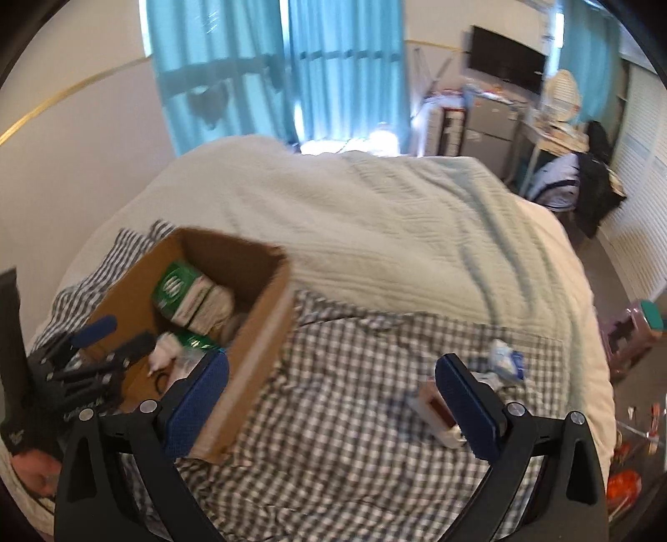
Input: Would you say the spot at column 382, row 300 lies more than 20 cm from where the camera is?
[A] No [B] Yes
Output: B
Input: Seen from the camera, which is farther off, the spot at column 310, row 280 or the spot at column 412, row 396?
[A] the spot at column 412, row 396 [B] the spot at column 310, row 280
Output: B
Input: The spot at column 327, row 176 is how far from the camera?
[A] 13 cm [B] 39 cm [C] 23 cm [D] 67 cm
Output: D
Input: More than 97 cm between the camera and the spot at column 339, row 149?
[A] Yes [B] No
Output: A
